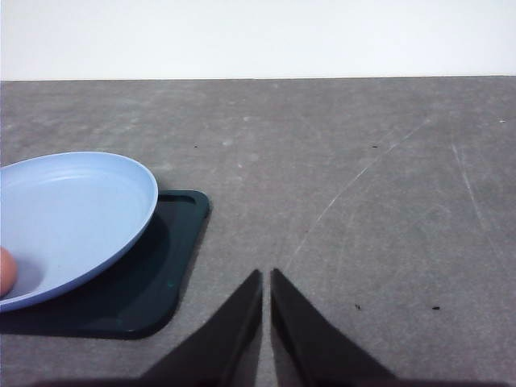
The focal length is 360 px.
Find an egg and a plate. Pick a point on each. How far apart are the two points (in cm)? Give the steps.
Egg: pixel (8, 264), depth ≈ 25.4 cm
Plate: pixel (77, 209), depth ≈ 34.4 cm
Offset across the image ≈ 3.4 cm
Depth offset = 34.4 - 25.4 = 9.0 cm
Straight-line distance = sqrt(offset across the image^2 + depth offset^2) = sqrt(3.4^2 + 9.0^2) = 9.6 cm
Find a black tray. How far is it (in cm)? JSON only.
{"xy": [127, 302], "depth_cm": 25.5}
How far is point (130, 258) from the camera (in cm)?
29.3
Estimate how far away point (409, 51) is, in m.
0.658
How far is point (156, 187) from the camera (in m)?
0.325
